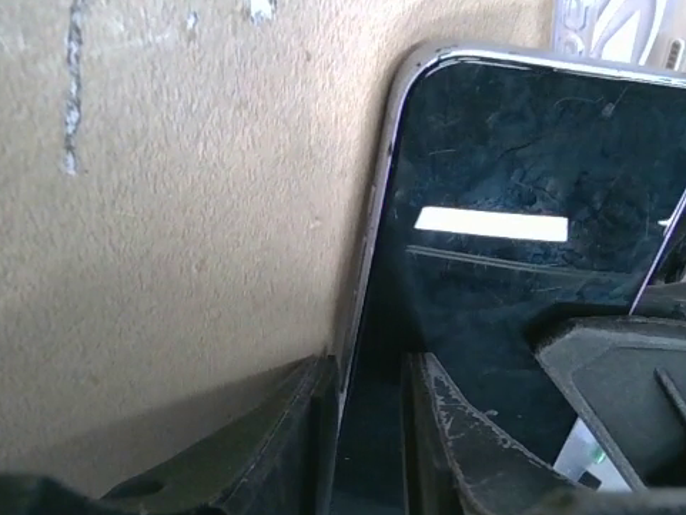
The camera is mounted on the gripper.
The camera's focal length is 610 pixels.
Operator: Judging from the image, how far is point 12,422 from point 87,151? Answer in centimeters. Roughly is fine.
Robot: About 4 cm.
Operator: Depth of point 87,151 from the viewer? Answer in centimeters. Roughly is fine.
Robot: It's roughly 8 cm from the lens.
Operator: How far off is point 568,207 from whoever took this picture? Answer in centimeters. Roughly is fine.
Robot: Its depth is about 13 cm.
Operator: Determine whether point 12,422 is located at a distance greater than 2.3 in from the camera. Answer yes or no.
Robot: Yes
